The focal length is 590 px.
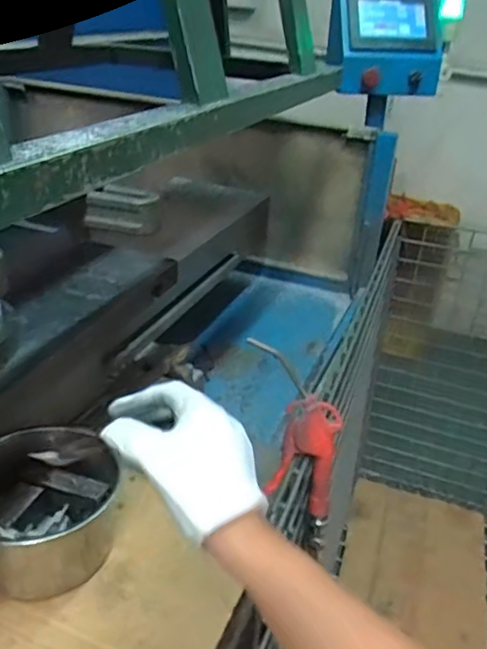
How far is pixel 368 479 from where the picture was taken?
1.68m

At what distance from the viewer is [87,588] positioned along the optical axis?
55.6 cm

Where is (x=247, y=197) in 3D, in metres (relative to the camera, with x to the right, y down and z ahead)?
(0.008, -0.274, 1.259)

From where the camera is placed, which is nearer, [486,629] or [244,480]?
[244,480]

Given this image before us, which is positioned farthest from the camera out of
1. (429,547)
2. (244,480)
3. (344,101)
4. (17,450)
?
(429,547)

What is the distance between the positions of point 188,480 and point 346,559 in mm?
1245

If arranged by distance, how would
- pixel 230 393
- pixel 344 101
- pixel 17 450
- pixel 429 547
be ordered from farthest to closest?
pixel 429 547 > pixel 344 101 > pixel 230 393 > pixel 17 450

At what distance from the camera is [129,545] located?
0.60 meters

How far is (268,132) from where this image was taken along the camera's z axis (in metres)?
1.32

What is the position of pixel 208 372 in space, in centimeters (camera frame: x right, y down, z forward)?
(-6.8, 9.3, 112.6)

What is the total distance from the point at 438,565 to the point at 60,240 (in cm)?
118.5

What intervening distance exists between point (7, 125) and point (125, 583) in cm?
138.9

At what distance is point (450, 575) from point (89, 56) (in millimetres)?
1415

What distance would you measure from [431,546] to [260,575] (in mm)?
1265

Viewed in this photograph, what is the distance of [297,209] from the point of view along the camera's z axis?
1.34m

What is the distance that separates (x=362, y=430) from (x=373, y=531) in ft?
0.82

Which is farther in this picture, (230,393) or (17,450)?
(230,393)

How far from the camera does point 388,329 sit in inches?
56.74

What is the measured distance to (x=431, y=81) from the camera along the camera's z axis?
123.1 centimetres

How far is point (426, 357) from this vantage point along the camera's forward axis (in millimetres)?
1488

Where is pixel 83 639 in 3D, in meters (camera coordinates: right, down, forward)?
(-0.137, 0.270, 0.507)

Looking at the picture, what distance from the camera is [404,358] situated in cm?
148.3

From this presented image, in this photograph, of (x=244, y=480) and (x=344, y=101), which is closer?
(x=244, y=480)
